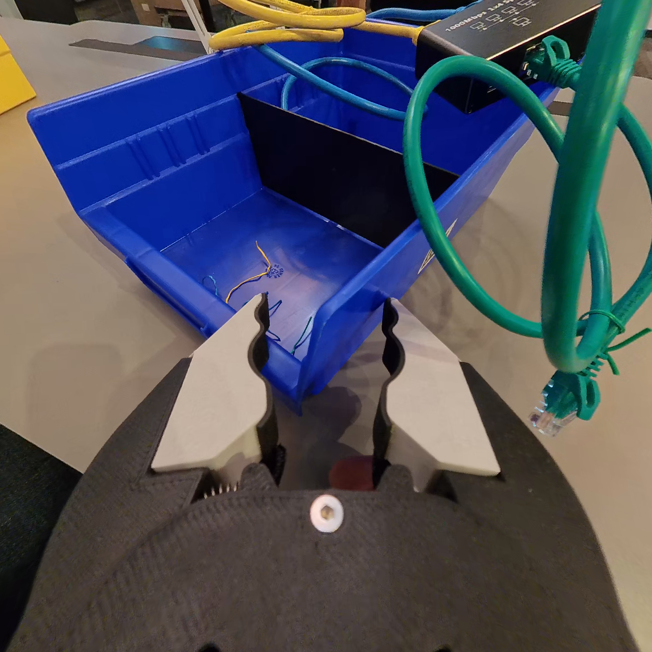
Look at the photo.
From the camera's point of view, is the point at (141, 154) or the point at (489, 399) farther away?
=> the point at (141, 154)
Which object lies further away from the lens, the point at (78, 28) or the point at (388, 353)?
=> the point at (78, 28)
Of the point at (207, 442) and the point at (151, 332), which has the smaller depth?
=> the point at (207, 442)
